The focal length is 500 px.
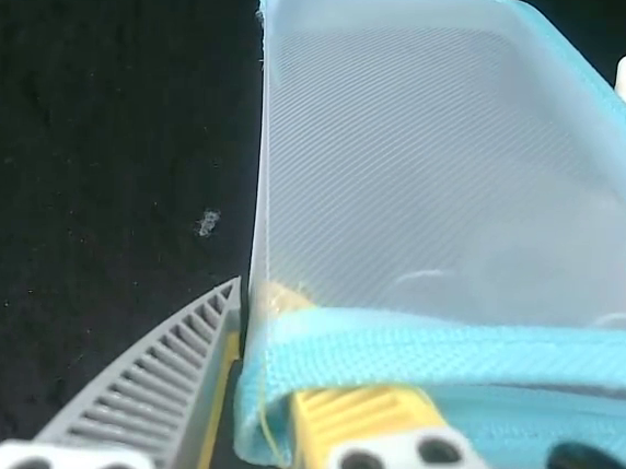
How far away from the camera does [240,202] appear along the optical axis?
0.251m

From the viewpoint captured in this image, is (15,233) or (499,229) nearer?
(499,229)

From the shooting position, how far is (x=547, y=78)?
0.239 m

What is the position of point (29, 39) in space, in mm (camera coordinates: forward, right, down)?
(245, -144, -98)

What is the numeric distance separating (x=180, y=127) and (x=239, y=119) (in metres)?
0.030

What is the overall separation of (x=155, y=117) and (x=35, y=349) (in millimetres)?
134

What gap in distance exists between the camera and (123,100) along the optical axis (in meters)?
0.248

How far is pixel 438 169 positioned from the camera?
0.715 feet

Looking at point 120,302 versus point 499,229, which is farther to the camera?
point 120,302

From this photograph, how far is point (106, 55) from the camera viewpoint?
247 millimetres

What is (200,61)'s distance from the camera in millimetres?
248

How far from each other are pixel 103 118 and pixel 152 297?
3.72 inches

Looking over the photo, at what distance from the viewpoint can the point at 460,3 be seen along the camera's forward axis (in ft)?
0.807

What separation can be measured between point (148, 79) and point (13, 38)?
0.234 feet

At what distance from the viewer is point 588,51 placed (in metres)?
0.254

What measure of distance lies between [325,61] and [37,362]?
210 millimetres

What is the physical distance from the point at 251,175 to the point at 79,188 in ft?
0.288

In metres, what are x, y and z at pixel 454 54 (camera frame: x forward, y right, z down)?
(0.243, 0.069, -0.088)

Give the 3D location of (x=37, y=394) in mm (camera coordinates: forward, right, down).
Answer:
(255, -142, 82)

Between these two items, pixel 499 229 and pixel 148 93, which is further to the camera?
pixel 148 93

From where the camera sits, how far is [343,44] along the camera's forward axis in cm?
24.0
